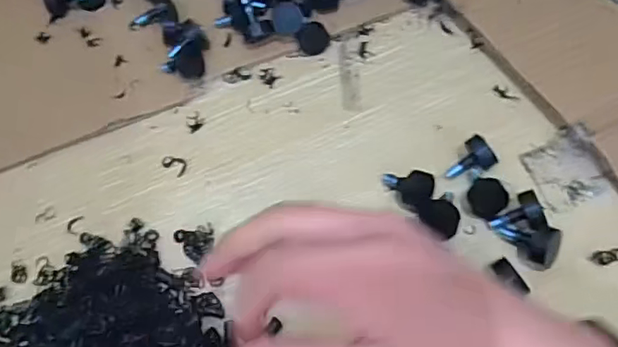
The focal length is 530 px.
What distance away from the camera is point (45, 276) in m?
0.340

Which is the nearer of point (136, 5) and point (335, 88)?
point (335, 88)

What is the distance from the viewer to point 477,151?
0.352 meters

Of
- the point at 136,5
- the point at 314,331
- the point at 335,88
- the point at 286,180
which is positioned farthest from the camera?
the point at 136,5

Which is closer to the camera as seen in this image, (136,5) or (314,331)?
(314,331)

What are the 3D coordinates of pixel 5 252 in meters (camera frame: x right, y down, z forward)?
(-0.204, 0.053, 0.358)

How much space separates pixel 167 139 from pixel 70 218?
86 mm

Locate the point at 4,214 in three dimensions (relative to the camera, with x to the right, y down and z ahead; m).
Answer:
(-0.215, 0.029, 0.376)

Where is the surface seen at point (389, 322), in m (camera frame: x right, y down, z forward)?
(0.029, 0.055, 0.196)

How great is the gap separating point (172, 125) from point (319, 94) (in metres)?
0.114

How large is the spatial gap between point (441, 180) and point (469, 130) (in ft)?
0.163

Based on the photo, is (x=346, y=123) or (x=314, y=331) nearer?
(x=314, y=331)

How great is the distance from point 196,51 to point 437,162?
0.204 meters

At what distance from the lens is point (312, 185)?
368 mm

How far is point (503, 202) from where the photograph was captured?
33.9 centimetres

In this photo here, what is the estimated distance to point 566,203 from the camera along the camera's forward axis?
353mm

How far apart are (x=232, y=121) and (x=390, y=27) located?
157 millimetres

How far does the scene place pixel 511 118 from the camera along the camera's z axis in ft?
1.280

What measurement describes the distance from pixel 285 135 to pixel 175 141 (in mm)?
81

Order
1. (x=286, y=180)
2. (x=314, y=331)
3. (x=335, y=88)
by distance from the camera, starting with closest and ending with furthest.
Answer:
(x=314, y=331) → (x=286, y=180) → (x=335, y=88)

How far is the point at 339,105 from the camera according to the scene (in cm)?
40.4

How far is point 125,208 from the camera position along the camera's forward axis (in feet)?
1.202

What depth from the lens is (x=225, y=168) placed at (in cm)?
38.1
